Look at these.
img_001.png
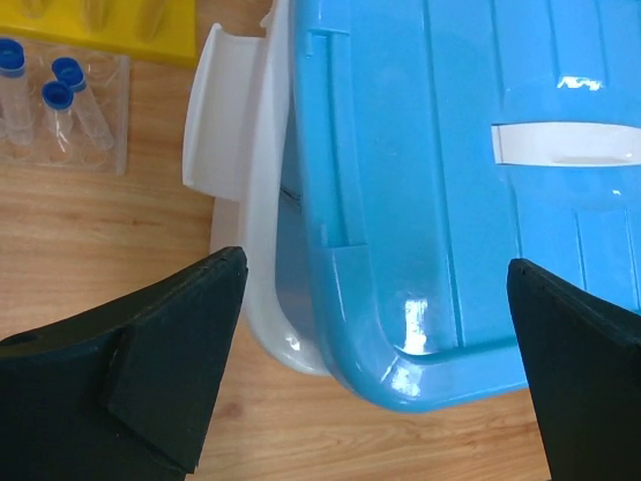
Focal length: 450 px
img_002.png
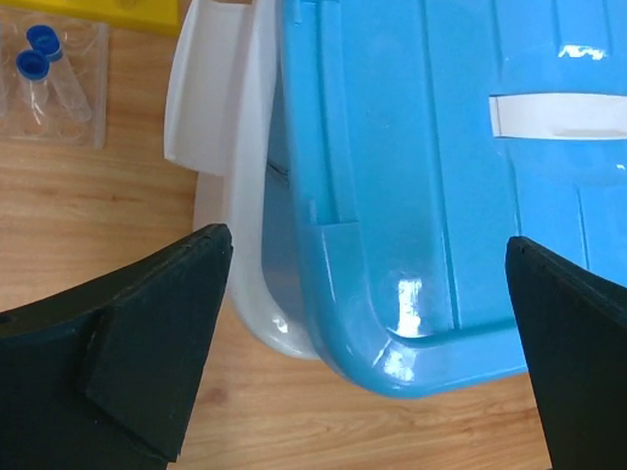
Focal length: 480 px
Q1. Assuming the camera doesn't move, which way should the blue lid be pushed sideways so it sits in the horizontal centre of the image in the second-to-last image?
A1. left

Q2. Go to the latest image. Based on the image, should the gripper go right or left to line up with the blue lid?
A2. right

